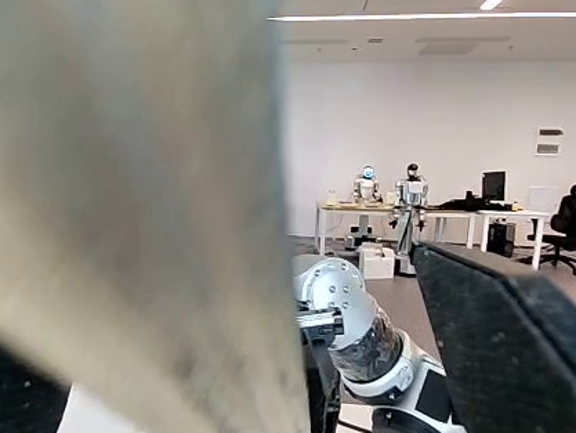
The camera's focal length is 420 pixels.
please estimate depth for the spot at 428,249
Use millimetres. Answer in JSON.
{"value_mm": 96}
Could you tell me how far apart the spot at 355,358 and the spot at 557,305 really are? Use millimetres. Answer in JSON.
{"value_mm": 327}
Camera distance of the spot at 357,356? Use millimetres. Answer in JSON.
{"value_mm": 371}
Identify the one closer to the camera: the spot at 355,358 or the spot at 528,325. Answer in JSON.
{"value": "spot at 528,325"}
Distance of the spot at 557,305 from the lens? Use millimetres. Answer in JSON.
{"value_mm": 66}
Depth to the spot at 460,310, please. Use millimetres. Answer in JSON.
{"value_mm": 82}
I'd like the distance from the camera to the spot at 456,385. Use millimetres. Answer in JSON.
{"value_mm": 83}
